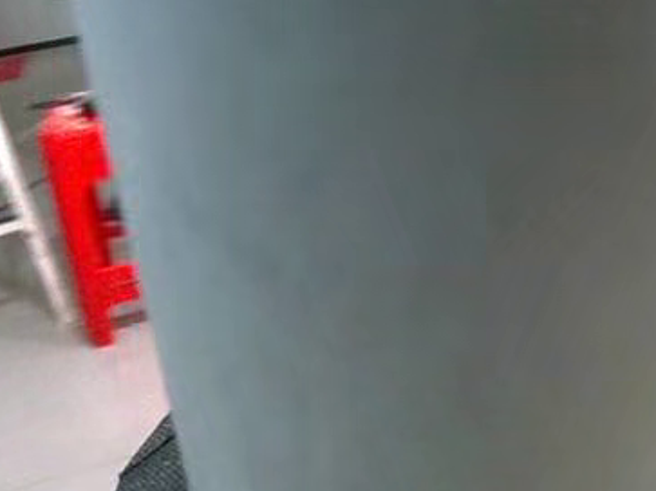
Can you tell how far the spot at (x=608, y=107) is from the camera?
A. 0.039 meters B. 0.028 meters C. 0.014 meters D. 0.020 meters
A.
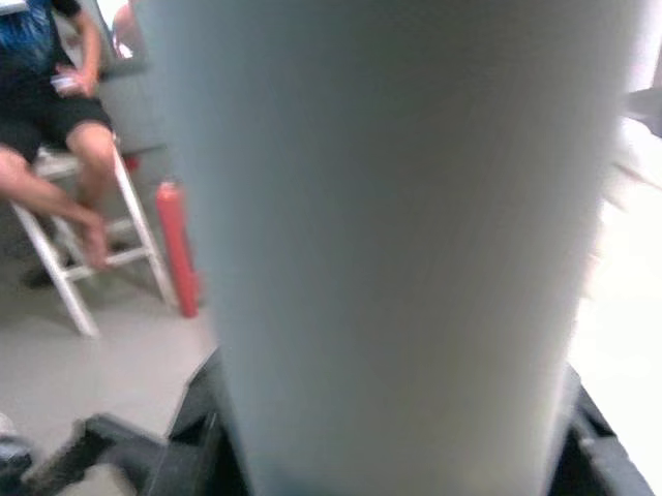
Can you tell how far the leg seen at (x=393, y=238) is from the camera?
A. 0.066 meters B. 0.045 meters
B.
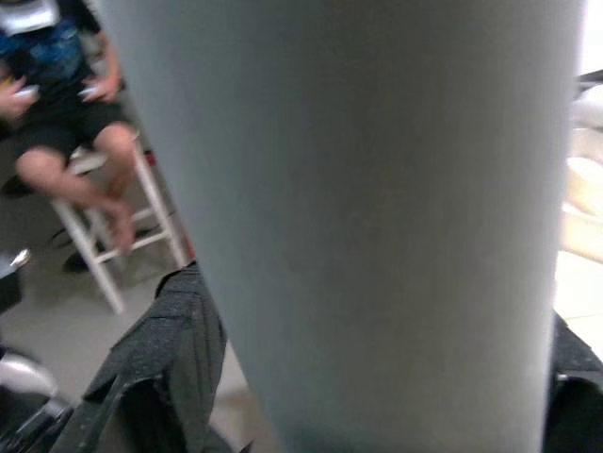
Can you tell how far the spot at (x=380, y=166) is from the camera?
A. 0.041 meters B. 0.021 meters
A.
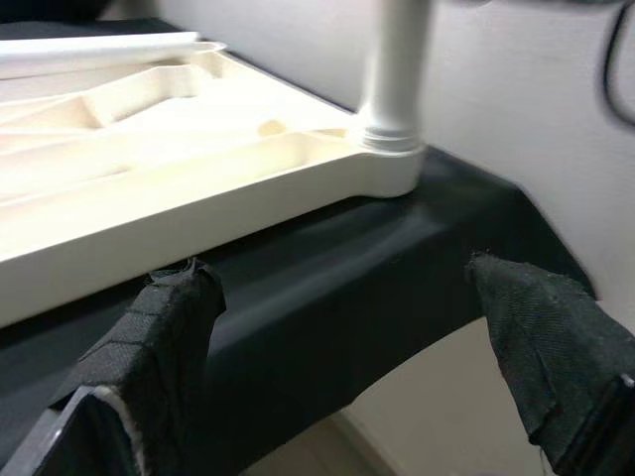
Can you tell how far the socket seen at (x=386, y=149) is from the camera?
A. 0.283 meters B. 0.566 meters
A.
